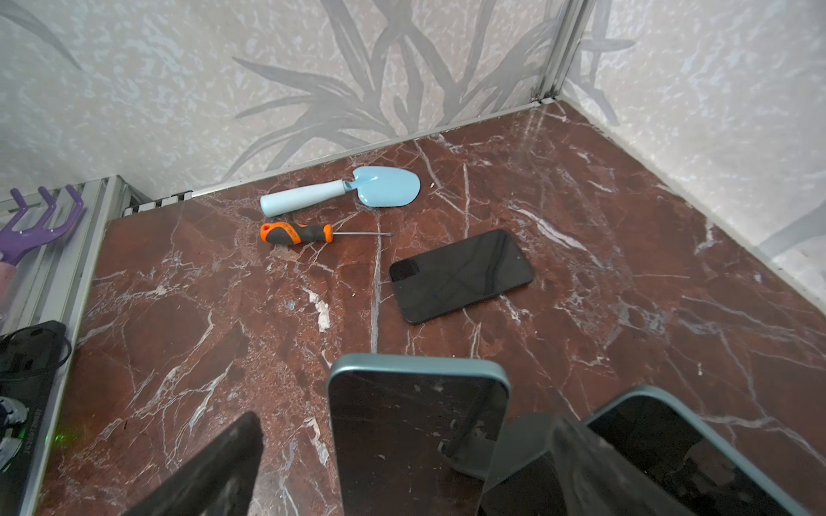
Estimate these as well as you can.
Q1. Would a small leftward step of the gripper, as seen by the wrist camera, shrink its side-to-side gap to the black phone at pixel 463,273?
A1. No

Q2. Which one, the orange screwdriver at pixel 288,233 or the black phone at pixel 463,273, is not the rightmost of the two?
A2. The orange screwdriver

